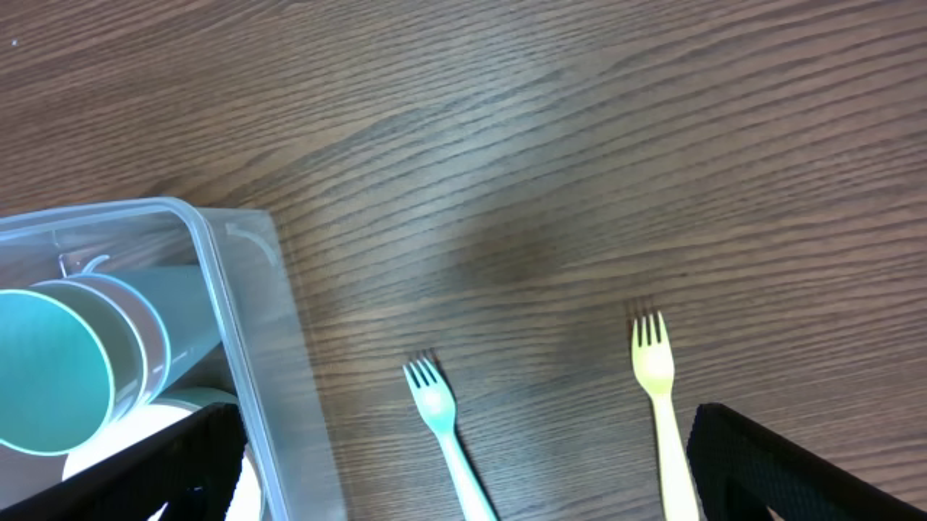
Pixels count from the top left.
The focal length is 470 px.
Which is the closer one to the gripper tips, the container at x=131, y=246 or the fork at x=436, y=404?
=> the fork
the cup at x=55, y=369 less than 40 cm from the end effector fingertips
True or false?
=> true
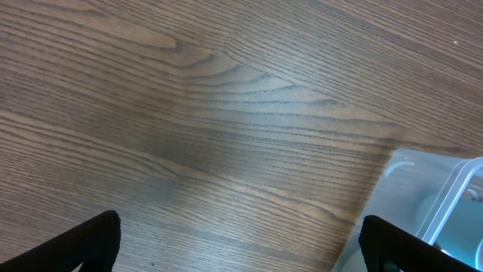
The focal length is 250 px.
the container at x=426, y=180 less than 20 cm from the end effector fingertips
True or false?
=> false
